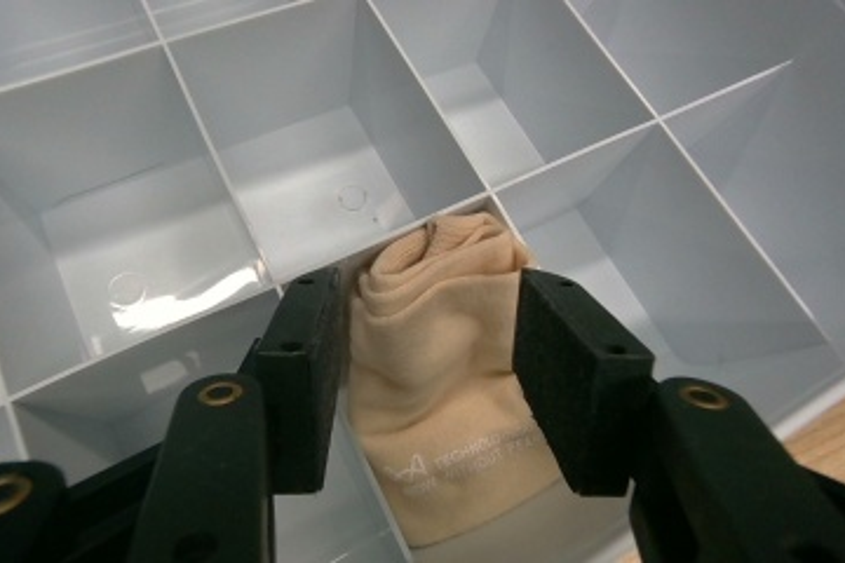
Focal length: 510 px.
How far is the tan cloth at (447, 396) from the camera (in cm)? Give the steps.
True span ≈ 7.9 cm
Endpoints: (424, 232), (466, 529)
Apparent span = √((466 - 424)² + (529 - 232)²) = 300 px
Distance from the camera = focal length × true span / apparent span = 510 × 7.9 / 300 = 13.4 cm
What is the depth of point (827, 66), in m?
0.158
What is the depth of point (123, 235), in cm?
17.8
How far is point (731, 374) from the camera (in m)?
0.155
